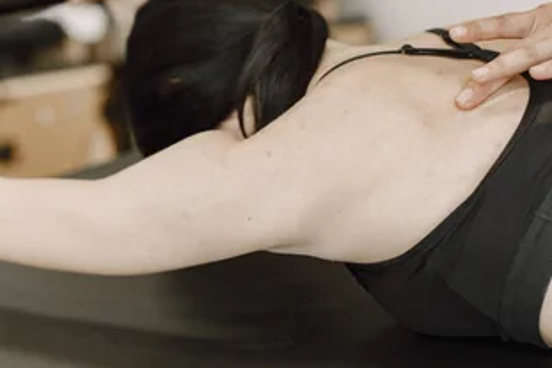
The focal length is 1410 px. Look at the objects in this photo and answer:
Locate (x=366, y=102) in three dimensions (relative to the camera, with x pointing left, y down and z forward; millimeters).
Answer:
(-89, -80, 1382)

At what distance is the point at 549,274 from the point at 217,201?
325mm

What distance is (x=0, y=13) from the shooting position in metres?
2.04

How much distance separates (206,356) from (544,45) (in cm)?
49

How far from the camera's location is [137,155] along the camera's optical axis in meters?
2.35

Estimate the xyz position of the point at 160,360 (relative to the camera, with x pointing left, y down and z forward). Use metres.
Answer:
(0.12, 0.19, 1.52)

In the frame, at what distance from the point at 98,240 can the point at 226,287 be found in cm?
37

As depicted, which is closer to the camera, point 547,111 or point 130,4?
point 547,111

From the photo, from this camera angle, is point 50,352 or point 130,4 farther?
point 130,4

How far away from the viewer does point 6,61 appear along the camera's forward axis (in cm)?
359

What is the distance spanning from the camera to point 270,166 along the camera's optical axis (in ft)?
4.42

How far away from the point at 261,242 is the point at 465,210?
0.20 metres

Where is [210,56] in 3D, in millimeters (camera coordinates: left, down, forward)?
(71, -137, 1516)

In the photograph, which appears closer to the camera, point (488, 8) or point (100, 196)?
point (100, 196)

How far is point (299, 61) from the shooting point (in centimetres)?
148

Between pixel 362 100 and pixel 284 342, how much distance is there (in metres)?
0.31

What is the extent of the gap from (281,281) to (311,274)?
46 millimetres

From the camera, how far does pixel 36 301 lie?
5.68ft

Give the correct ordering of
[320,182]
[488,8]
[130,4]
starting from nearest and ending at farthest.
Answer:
[320,182] < [130,4] < [488,8]

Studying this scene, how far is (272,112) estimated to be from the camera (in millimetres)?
1475

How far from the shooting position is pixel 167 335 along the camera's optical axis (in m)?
1.59

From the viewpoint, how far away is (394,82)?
55.8 inches

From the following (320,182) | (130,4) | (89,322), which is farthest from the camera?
(130,4)
